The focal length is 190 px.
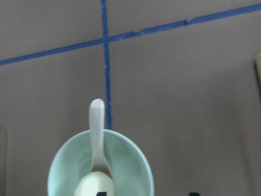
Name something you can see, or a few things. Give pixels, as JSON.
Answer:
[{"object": "pale spoon", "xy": [97, 131]}]

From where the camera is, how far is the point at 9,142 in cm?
33.9

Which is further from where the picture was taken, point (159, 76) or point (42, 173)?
point (42, 173)

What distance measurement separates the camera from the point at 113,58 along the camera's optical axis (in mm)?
307

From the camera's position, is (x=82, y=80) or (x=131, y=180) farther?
(x=82, y=80)

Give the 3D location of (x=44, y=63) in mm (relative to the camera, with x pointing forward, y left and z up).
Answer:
(342, 154, 63)

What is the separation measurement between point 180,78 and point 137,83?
0.208ft

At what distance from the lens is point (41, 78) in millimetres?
339

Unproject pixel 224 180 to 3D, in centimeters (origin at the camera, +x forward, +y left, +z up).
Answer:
(24.2, -12.0, -10.6)

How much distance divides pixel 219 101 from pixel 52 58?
11.12 inches

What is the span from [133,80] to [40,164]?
0.687ft

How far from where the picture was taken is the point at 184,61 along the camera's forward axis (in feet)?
0.91

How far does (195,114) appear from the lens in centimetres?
26.3

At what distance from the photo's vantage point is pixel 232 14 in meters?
0.27

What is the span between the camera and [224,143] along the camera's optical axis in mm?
248

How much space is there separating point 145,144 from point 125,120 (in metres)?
0.05

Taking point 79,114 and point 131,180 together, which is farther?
point 79,114

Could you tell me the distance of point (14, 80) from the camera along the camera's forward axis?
1.165 ft
